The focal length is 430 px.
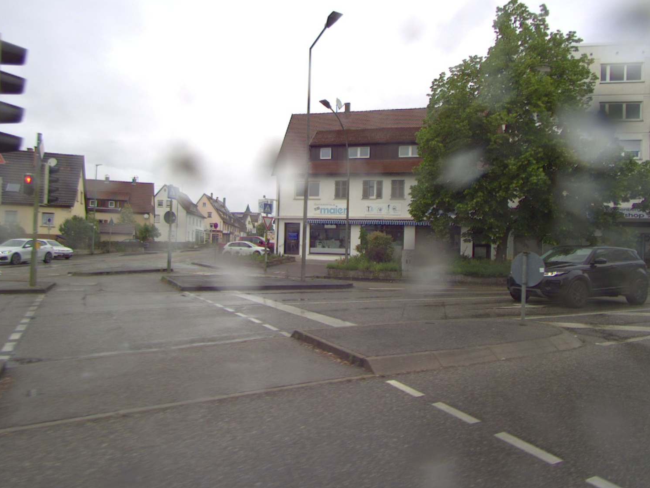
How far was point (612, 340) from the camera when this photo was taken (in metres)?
7.29

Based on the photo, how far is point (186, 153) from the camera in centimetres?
1983

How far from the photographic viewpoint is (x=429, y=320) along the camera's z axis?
24.2 ft

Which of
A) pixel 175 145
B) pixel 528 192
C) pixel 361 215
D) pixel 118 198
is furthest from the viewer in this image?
pixel 118 198

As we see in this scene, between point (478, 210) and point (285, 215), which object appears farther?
point (285, 215)

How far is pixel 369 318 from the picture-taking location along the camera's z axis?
27.6 ft

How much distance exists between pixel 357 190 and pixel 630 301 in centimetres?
2253

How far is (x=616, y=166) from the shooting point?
20383 millimetres

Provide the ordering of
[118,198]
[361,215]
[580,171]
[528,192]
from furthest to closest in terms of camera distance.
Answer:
[118,198], [361,215], [528,192], [580,171]

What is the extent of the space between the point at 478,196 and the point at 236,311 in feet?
54.0

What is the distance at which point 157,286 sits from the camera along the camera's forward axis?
12791mm

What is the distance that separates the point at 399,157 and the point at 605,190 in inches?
603

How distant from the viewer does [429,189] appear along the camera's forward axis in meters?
23.4

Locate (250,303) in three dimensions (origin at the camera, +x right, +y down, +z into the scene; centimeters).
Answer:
(-171, 130, 976)

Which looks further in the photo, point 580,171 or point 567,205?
point 567,205

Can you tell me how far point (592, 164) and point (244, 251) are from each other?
2385 cm

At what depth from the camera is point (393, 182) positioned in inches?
1303

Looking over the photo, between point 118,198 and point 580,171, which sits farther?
point 118,198

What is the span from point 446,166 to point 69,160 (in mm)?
38910

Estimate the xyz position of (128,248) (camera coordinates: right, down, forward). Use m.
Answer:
(-21.78, 0.49, 46.28)

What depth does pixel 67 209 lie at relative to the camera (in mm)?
40912

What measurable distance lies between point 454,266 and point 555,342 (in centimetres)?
1502

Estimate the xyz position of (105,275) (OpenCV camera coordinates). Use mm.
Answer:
(-8170, 1125, 15494)
